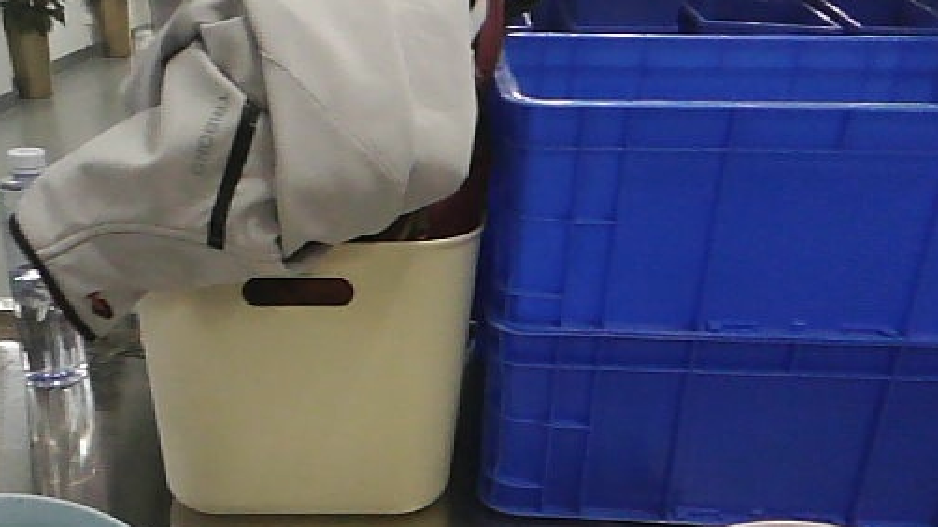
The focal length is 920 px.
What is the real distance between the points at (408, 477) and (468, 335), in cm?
12.2
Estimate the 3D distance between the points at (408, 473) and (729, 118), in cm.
33.5
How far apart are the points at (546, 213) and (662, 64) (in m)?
0.334
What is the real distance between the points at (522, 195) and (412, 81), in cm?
14.4
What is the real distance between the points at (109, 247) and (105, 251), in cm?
0.3
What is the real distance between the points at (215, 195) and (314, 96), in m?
0.078
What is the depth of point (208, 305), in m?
0.642
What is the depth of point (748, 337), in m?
0.650
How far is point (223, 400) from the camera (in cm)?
67.7
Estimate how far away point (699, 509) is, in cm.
71.5
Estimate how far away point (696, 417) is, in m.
0.683
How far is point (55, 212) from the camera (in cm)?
54.6
